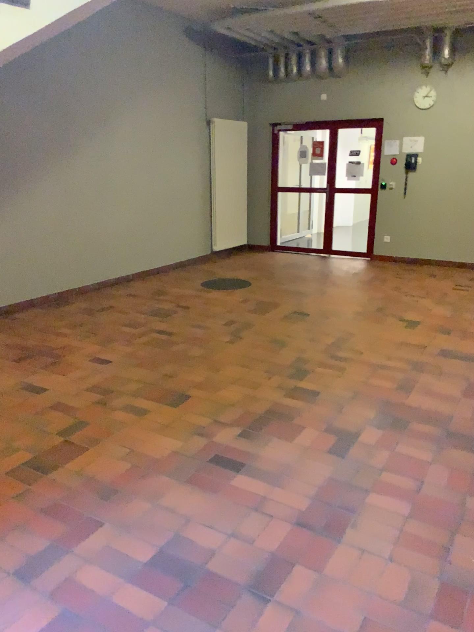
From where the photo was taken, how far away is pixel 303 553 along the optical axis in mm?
2102

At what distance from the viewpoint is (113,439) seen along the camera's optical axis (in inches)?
116

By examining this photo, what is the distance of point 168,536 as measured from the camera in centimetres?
220

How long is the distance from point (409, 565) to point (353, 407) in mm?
1371

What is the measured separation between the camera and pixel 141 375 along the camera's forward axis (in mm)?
3850

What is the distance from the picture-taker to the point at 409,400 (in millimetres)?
3463

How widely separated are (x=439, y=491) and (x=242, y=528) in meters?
0.98

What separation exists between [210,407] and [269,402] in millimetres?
394

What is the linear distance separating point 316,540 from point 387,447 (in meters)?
0.90

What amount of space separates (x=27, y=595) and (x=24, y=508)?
1.72 feet

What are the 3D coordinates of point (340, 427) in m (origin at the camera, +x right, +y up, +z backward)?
(0.62, -0.70, -3.11)

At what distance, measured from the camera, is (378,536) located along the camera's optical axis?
2203 mm

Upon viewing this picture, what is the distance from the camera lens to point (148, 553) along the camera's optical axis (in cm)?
210

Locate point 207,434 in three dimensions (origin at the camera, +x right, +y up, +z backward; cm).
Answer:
(-16, -72, -302)

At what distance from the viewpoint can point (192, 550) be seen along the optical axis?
2.11 m

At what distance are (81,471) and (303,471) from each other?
44.3 inches

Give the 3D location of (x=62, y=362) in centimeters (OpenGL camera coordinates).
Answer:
(-136, -42, -408)

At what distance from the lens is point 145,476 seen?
2.62 metres
